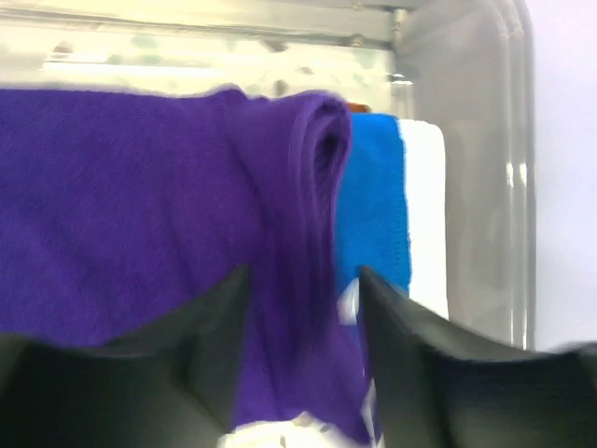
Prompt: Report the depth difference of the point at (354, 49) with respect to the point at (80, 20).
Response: I'd say 7.0cm.

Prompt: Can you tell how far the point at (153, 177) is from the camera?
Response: 16.1cm.

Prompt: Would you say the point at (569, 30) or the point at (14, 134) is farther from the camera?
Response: The point at (569, 30), by depth.

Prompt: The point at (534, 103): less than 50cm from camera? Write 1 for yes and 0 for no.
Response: 1

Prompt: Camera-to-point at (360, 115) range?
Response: Estimated at 21.2cm.

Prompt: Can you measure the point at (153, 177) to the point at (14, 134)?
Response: Close to 5.2cm.

